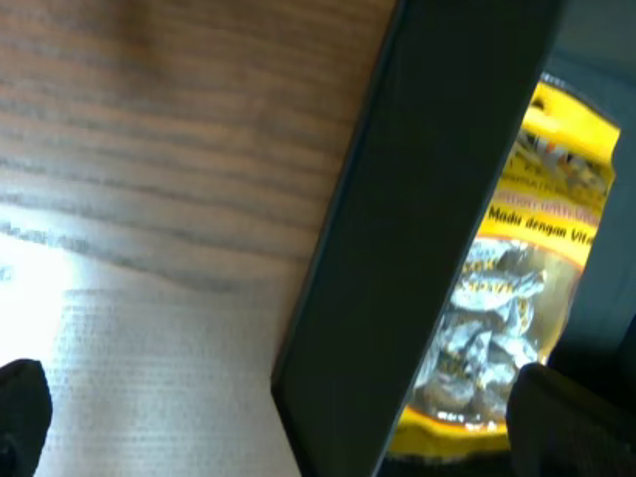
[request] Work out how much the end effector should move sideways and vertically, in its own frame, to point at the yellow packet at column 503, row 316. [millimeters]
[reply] right by 92, down by 53
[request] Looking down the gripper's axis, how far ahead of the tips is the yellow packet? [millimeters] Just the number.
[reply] 89
